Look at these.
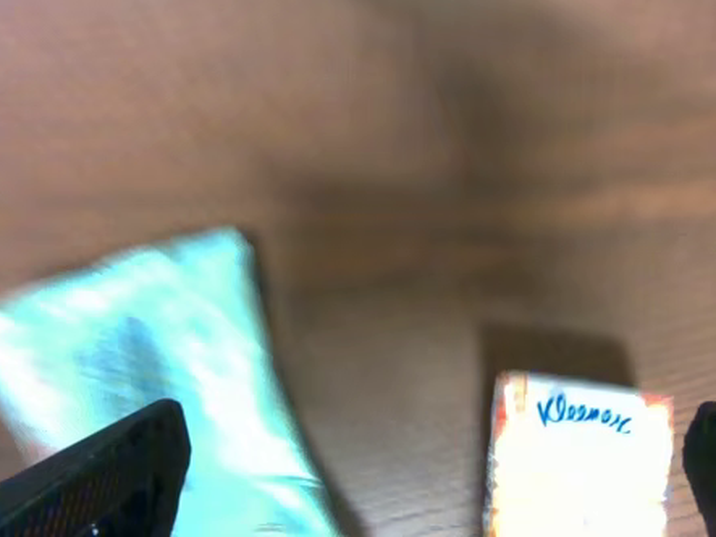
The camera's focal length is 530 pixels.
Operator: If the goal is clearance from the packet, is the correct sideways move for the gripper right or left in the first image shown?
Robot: Left
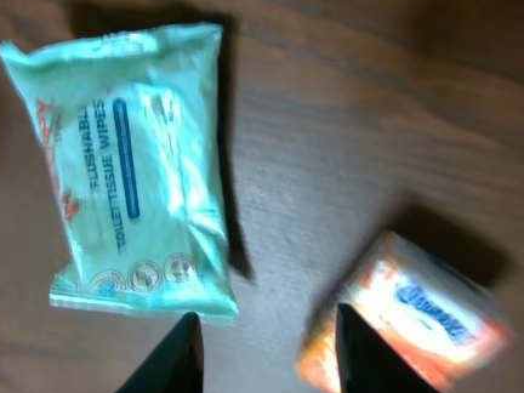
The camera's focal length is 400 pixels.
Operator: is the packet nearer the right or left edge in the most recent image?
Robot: Left
